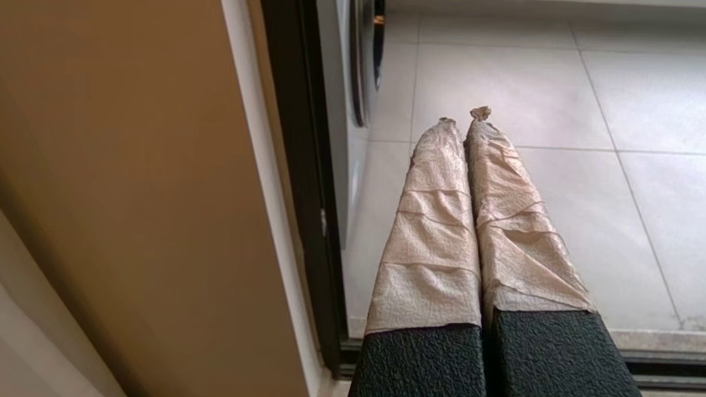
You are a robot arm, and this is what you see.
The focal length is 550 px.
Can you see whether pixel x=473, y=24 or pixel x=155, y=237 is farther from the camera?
pixel x=473, y=24
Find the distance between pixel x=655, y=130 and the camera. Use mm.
1574
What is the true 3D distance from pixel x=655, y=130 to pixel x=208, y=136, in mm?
1461
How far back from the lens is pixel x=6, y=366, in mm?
762
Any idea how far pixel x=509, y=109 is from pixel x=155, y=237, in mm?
1273
